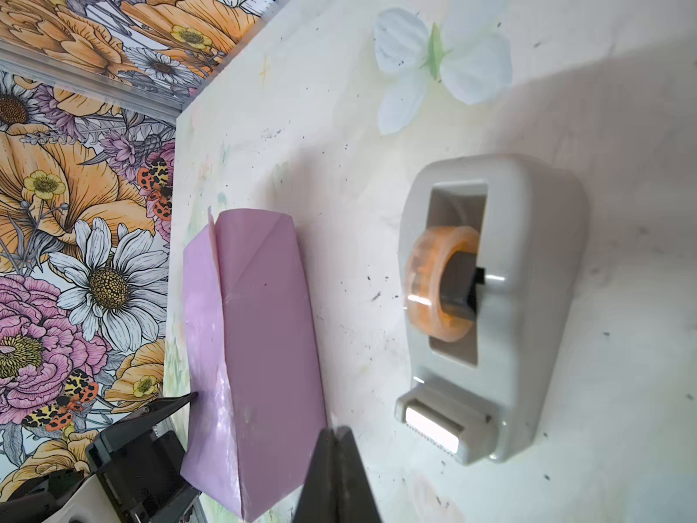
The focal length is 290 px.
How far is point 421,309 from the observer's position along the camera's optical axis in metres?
0.112

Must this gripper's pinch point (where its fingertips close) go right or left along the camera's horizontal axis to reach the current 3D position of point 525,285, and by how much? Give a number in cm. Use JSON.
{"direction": "right", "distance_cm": 6.4}

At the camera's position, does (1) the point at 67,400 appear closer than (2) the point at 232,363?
No

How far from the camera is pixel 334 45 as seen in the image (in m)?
0.260

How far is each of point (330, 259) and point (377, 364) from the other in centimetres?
8.9

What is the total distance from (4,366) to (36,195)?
1.236 ft

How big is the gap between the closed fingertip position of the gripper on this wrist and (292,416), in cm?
14.6

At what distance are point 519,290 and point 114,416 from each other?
1.063 meters

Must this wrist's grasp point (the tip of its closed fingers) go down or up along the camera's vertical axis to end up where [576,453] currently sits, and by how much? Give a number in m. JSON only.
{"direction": "down", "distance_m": 0.019}

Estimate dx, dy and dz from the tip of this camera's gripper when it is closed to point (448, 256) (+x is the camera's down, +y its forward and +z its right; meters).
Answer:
(-0.057, 0.019, 0.042)

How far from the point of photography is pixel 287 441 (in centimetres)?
21.2

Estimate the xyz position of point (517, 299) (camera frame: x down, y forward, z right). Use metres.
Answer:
(0.012, 0.101, 0.057)

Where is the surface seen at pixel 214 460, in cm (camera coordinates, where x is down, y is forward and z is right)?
(14.0, 21.0, -10.2)

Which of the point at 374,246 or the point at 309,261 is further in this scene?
the point at 309,261

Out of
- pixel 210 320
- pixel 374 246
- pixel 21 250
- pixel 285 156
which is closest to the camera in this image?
pixel 374 246

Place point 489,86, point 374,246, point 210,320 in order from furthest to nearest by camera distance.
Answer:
1. point 210,320
2. point 374,246
3. point 489,86

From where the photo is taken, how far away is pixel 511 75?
151mm

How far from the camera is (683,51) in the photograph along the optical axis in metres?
0.111

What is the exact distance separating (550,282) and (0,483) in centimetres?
116.0

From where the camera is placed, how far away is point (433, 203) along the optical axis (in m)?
0.123

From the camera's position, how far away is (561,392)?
0.415 ft

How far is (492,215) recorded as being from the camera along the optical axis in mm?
103

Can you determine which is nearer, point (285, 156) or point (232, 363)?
point (232, 363)

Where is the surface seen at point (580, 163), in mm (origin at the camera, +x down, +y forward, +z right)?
(-38, 128, 95)

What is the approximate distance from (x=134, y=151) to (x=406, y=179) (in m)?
0.838

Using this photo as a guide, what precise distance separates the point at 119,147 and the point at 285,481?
856mm

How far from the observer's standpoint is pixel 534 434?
0.436ft
